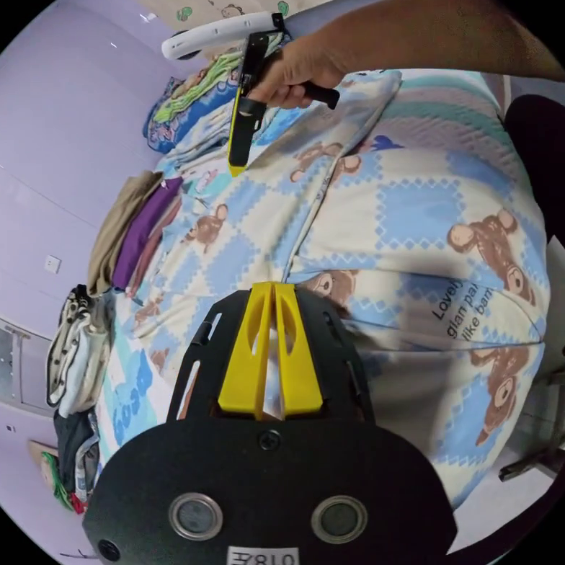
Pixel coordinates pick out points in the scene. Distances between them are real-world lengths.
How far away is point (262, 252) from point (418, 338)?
0.13 meters

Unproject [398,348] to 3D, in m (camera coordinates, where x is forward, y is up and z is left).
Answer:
(0.099, -0.036, -0.065)

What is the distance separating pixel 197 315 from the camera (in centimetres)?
19.3

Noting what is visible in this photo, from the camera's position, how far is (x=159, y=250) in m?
0.37

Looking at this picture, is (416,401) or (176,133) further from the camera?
(176,133)

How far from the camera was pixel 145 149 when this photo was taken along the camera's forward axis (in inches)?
35.24

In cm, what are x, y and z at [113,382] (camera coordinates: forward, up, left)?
(29.6, -20.5, 34.6)

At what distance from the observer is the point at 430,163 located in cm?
11.8

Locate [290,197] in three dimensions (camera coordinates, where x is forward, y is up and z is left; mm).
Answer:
(176, 77, -8)

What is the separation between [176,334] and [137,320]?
0.11 metres

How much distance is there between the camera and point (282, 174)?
0.20 metres

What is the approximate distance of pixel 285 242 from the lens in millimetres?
169

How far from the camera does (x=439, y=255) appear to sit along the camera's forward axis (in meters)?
0.10

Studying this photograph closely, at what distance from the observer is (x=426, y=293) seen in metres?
0.10

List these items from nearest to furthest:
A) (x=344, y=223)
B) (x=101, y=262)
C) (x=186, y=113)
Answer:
(x=344, y=223)
(x=101, y=262)
(x=186, y=113)

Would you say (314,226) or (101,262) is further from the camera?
(101,262)

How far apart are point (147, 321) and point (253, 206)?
0.671 ft

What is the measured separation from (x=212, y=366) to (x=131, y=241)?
15.96 inches

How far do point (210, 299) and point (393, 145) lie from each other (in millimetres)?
236

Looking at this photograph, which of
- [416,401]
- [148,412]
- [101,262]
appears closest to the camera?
[416,401]

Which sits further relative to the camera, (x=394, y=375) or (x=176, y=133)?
(x=176, y=133)

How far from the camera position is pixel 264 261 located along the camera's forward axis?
16.9 centimetres

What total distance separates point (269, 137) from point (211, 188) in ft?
0.47
